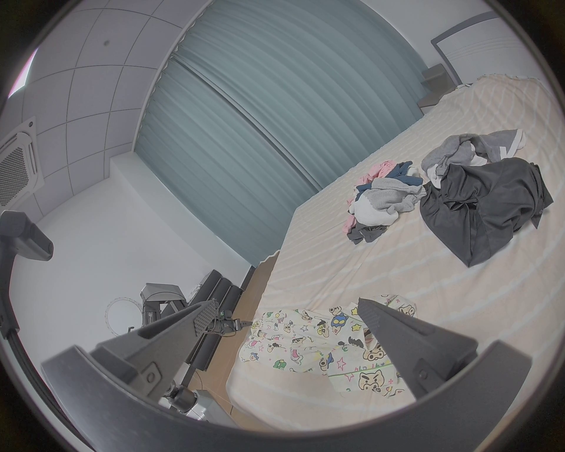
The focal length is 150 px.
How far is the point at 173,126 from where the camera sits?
1.44 meters

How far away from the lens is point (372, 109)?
3.408 ft

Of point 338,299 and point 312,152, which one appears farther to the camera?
point 312,152

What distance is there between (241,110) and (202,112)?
501 mm

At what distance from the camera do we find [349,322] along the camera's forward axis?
294mm

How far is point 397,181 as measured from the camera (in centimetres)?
43.9

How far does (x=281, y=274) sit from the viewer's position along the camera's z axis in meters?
0.80

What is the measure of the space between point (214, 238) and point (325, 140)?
2003 millimetres

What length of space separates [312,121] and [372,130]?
0.57m

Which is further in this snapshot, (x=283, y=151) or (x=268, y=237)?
(x=268, y=237)

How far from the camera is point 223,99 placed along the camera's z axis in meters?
1.23

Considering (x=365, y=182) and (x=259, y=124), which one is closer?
(x=365, y=182)

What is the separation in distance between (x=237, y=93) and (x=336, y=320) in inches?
73.09

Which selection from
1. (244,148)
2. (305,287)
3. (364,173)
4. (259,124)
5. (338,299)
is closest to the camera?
(338,299)

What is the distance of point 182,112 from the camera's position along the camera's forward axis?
1.34 meters

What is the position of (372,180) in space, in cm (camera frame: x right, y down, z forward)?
(38.4, -19.6, 58.0)

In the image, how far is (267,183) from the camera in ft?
5.53

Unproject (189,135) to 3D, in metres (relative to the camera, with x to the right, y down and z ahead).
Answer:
(-1.123, -1.101, 1.495)

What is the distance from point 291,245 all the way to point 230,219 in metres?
1.36

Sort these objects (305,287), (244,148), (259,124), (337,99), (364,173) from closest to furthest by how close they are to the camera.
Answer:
1. (305,287)
2. (364,173)
3. (337,99)
4. (259,124)
5. (244,148)

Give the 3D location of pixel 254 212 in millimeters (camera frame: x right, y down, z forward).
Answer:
(-364, -174, 1953)

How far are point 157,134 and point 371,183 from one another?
254.1 centimetres

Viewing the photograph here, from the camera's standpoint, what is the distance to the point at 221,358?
4.062 feet
